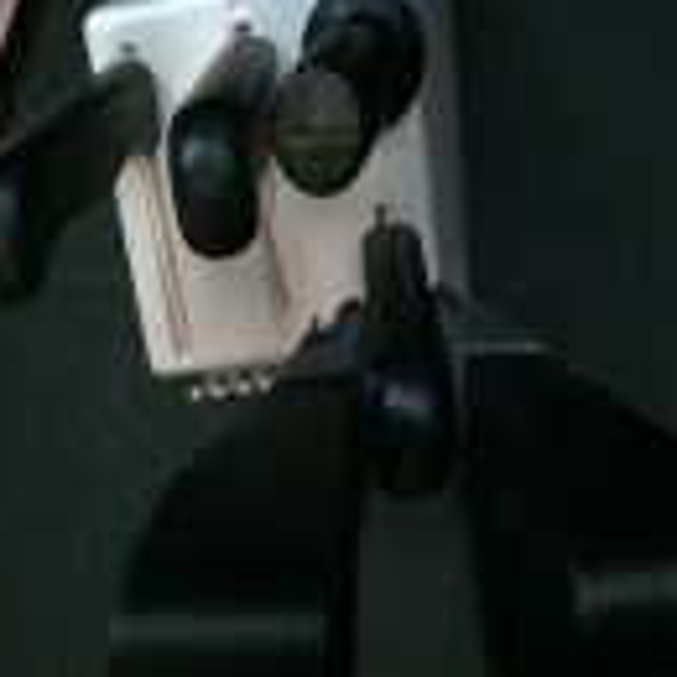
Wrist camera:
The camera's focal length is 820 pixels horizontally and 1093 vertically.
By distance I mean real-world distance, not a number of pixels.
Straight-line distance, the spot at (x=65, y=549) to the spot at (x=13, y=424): 4 cm.
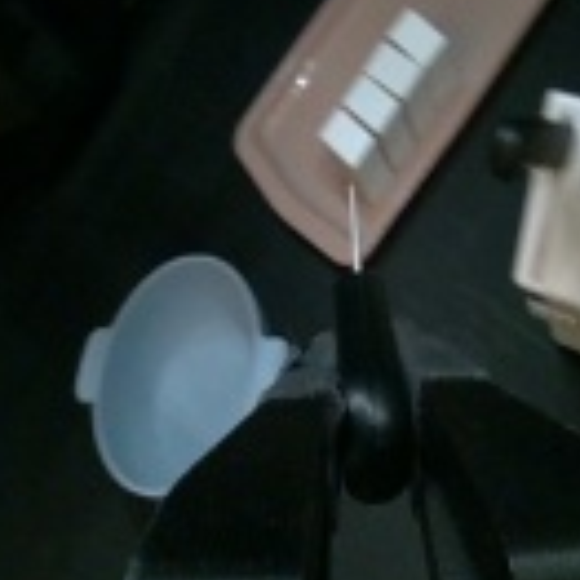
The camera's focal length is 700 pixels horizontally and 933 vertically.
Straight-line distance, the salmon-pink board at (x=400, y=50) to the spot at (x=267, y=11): 17 cm.
